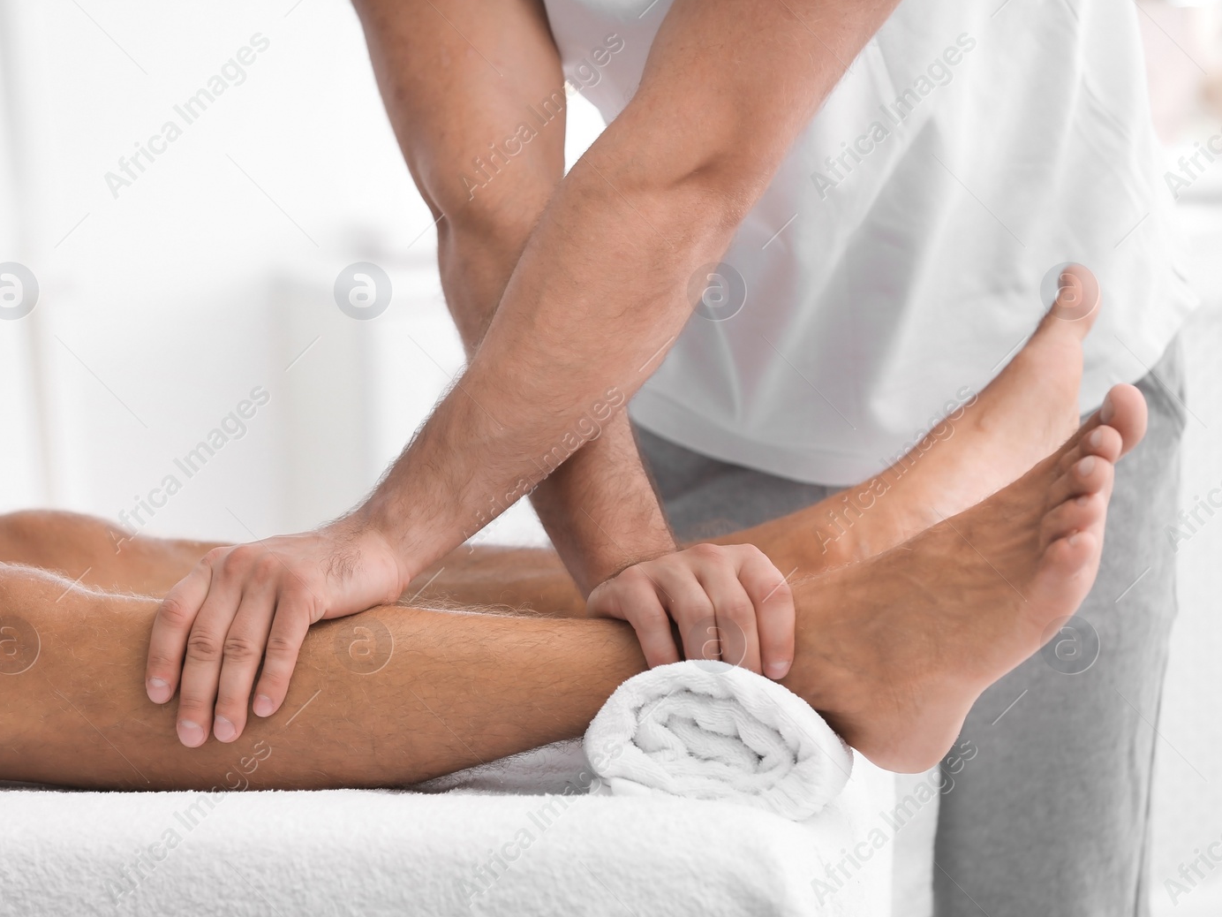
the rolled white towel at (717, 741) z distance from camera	87.9 centimeters
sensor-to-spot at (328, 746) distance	93.3 centimeters
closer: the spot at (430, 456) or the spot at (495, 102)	The spot at (430, 456)
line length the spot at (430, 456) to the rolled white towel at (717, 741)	27.5 centimeters
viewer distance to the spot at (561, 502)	112.7 centimeters
